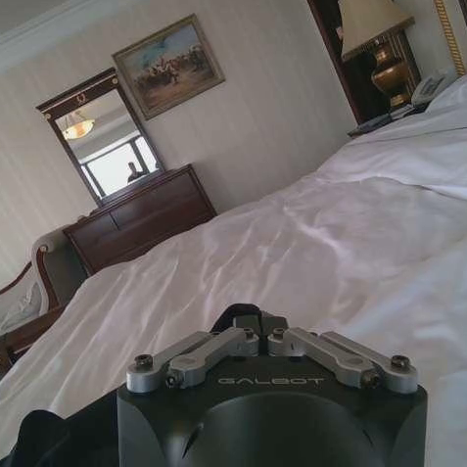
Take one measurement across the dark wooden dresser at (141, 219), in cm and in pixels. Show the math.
True span ≈ 111.8 cm
Endpoints: (78, 253), (202, 188)
Span in pixels = √((202 - 78)² + (253 - 188)²) = 140 px
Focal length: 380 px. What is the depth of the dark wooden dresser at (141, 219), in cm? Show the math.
Distance from the camera = focal length × true span / span in pixels = 380 × 111.8 / 140 = 303.5 cm
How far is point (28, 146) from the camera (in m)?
3.307
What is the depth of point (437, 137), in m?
0.860
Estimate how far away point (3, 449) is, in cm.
58.8
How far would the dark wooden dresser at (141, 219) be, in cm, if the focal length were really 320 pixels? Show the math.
Distance from the camera = focal length × true span / span in pixels = 320 × 111.8 / 140 = 255.5 cm
